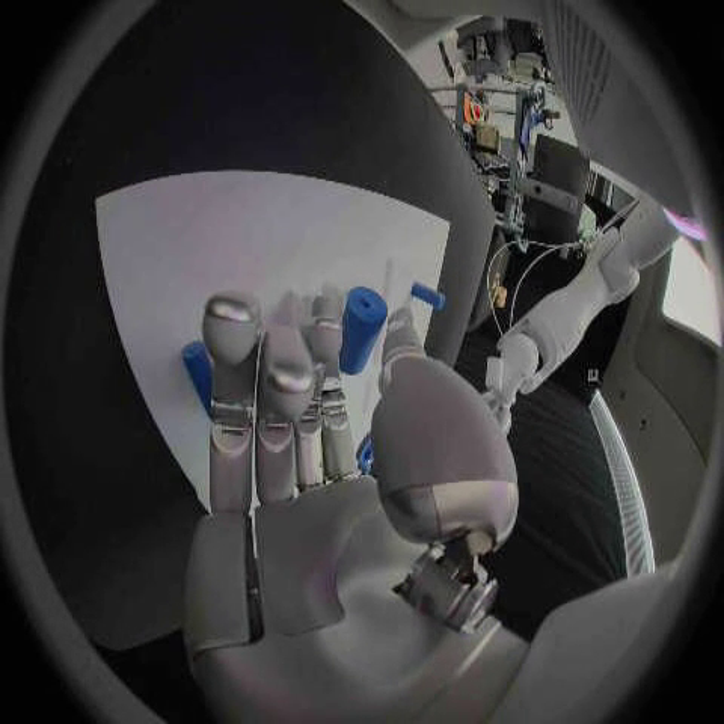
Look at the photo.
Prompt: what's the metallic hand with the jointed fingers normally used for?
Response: gripping and moving objects

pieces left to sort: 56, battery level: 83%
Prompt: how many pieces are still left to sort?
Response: there are 56 pieces left to sort.

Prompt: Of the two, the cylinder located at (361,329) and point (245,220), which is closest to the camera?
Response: Point (245,220).

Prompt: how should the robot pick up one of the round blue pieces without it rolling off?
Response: grip gently around its sides

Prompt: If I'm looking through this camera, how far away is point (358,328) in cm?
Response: 15.5 centimetres.

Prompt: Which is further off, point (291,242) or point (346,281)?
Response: Point (346,281).

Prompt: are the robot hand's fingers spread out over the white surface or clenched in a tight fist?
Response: spread out, not in a fist

